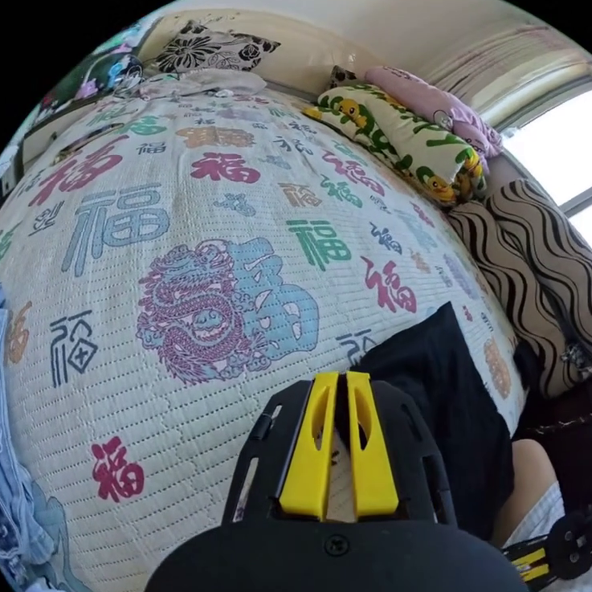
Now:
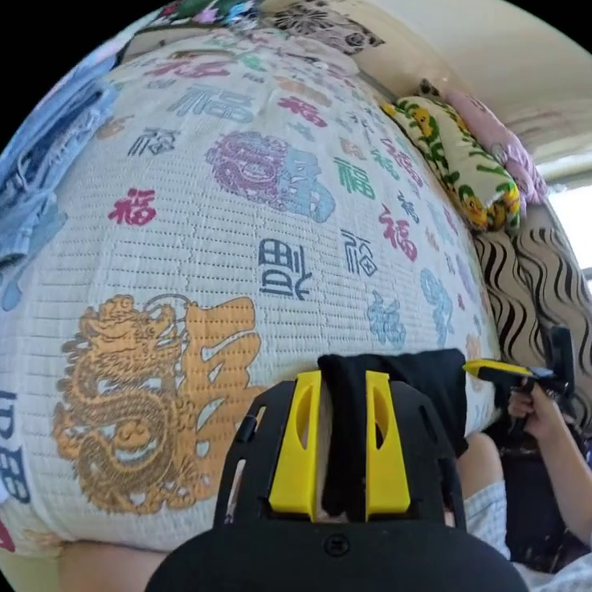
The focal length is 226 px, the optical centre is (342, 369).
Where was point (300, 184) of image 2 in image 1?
[269, 304]
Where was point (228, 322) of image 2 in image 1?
hidden
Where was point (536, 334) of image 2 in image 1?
[541, 296]
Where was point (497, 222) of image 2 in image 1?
[464, 191]
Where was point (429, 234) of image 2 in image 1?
[415, 256]
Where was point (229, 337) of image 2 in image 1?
hidden
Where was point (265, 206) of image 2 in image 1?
[248, 375]
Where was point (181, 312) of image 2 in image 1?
hidden
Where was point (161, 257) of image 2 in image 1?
[188, 514]
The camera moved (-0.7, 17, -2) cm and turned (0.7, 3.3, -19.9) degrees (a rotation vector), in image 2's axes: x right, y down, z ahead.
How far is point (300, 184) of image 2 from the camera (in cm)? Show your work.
Match in image 1: (269, 304)
Lens distortion: too large to triangulate
Depth by eye ≈ 25.9 cm
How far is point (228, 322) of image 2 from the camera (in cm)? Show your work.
Match in image 1: hidden, so can't triangulate
Depth by eye ≈ 18.8 cm
